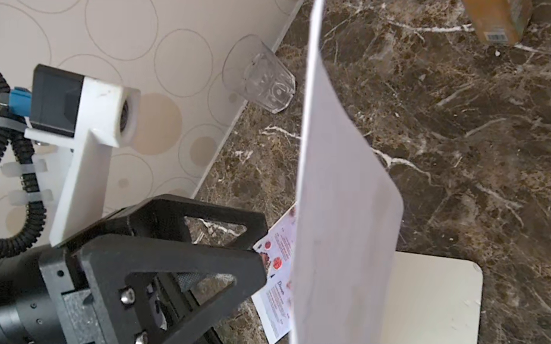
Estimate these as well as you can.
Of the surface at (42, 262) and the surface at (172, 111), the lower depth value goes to the surface at (42, 262).
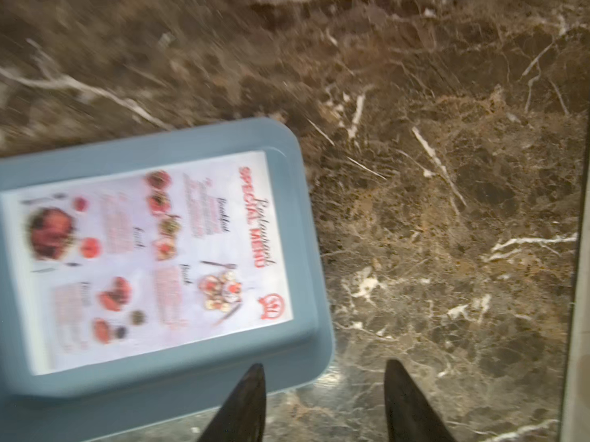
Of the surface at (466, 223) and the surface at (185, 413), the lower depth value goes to the surface at (185, 413).
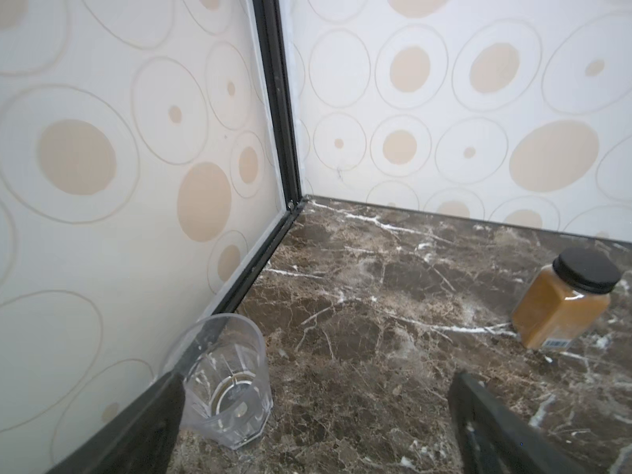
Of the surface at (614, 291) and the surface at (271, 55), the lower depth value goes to the surface at (614, 291).
